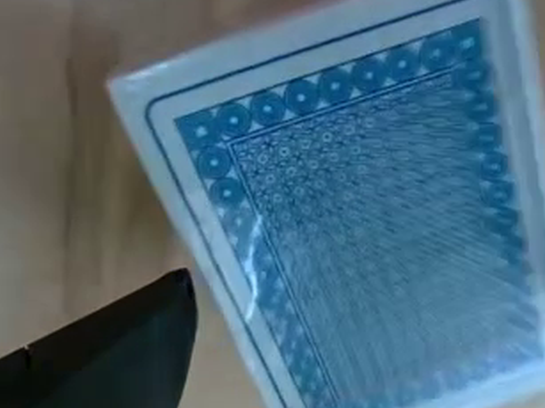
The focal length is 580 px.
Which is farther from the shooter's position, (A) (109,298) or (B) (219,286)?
(A) (109,298)

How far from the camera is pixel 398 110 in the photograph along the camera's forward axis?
9.2 cm

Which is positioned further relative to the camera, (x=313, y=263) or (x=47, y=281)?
(x=47, y=281)

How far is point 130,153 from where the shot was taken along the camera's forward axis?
0.376 feet

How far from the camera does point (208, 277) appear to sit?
0.105 metres

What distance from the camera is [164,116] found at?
3.61 inches

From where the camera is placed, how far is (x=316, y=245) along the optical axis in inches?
4.04

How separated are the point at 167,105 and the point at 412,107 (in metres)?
0.038

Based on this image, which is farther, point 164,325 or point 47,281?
point 47,281

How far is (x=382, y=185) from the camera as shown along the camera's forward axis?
3.86 inches

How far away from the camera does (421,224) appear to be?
0.101m

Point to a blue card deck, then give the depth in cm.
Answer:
(366,208), 10.0 cm

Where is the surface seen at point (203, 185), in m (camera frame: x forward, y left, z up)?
(0.097, 0.011, 0.003)

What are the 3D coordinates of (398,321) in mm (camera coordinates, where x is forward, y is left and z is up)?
(110, -25, -23)

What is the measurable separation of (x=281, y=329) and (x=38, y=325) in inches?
2.12

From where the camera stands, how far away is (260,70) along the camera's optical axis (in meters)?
0.089

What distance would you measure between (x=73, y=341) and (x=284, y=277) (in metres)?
0.037
